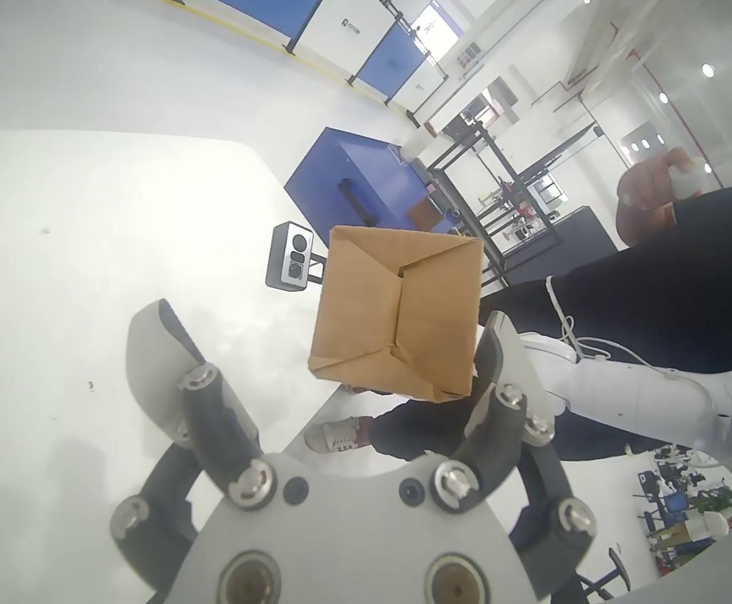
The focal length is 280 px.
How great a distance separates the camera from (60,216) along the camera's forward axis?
1.095 ft

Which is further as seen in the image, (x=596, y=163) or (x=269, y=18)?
(x=596, y=163)

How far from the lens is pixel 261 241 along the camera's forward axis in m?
0.559

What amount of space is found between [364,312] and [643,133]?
721.4 centimetres

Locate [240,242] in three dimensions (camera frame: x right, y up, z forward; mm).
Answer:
(-221, 115, 522)

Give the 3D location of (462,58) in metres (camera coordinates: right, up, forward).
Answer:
(1.999, 4.562, 4.846)

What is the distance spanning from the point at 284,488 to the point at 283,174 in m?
2.219

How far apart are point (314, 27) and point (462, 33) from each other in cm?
334.1

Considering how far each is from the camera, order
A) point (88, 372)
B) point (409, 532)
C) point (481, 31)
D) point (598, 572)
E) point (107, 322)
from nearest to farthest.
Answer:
point (409, 532), point (88, 372), point (107, 322), point (598, 572), point (481, 31)

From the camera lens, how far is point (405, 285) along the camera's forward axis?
0.483 ft

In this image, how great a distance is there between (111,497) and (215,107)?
90.24 inches

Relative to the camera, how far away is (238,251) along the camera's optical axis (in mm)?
507

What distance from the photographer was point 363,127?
12.225 ft

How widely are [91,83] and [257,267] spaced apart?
1.701 meters

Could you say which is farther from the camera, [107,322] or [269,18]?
[269,18]

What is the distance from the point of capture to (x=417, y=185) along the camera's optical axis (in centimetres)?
108.4

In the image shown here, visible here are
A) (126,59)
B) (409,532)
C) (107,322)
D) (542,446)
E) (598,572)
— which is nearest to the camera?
(409,532)

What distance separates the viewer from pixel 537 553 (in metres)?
0.056

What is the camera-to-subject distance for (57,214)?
332 millimetres

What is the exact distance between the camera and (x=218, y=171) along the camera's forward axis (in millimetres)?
569

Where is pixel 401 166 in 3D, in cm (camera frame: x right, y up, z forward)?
(17.7, 52.1, 104.5)

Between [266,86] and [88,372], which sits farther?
[266,86]

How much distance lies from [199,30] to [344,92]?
2213 millimetres
